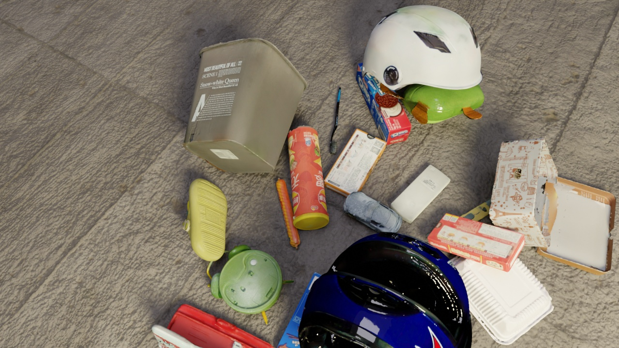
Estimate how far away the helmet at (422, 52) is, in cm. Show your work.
Edge pixels: (364, 50), (480, 51)
True span parallel to the image plane ≈ 24.2 cm
Span in the image = √((480 − 364)² + (51 − 50)²) = 116 px
Focal length ≈ 440 px
Distance = focal length × true span ÷ span in the image = 440 × 24.2 ÷ 116 = 91.8 cm
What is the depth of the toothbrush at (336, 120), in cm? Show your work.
Edge pixels: (338, 88), (332, 154)
True span parallel to the image plane ≈ 15.4 cm
Span in the image = √((338 − 332)² + (154 − 88)²) = 66 px
Distance = focal length × true span ÷ span in the image = 440 × 15.4 ÷ 66 = 102.7 cm
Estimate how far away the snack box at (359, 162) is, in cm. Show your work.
Edge pixels: (371, 135), (338, 192)
True span parallel to the image plane ≈ 14.3 cm
Span in the image = √((371 − 338)² + (192 − 135)²) = 66 px
Distance = focal length × true span ÷ span in the image = 440 × 14.3 ÷ 66 = 95.3 cm
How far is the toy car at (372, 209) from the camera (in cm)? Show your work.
Edge pixels: (346, 198), (399, 229)
True span parallel to the image plane ≈ 12.3 cm
Span in the image = √((399 − 346)² + (229 − 198)²) = 61 px
Distance = focal length × true span ÷ span in the image = 440 × 12.3 ÷ 61 = 88.7 cm
